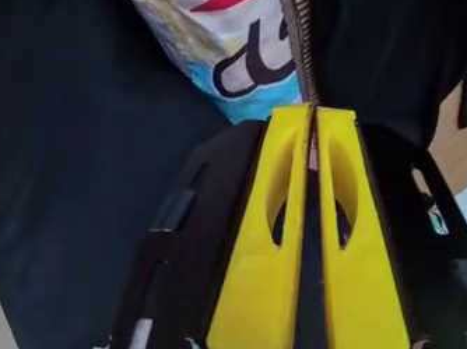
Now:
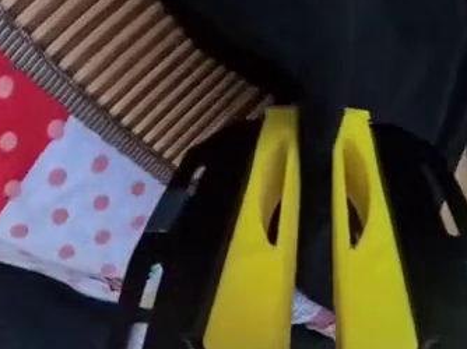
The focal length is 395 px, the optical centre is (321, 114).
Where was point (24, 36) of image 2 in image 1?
out of view
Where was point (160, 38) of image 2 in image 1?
out of view
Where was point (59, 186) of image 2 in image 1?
out of view
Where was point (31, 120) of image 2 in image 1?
out of view
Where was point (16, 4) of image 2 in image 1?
out of view
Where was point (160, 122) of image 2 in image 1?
out of view
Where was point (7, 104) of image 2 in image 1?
out of view
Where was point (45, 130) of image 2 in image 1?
out of view
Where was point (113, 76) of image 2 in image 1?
out of view
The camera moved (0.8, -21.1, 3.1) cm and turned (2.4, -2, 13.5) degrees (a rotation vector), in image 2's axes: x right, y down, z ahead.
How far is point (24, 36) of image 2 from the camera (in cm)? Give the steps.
Same point in image 1: out of view, so can't triangulate
Estimated depth ≈ 13.2 cm
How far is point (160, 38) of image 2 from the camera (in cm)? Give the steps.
Same point in image 1: out of view, so can't triangulate
Estimated depth ≈ 17.9 cm
